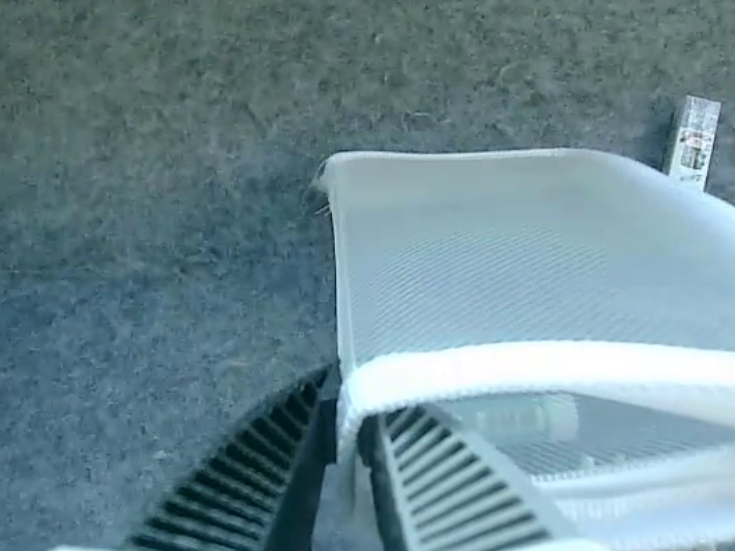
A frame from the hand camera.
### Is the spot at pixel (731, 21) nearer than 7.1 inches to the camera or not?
no

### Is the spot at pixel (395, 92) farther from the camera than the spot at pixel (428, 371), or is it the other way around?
spot at pixel (395, 92)

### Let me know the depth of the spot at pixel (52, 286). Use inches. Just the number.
11.3

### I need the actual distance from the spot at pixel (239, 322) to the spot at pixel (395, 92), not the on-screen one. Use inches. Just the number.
5.3

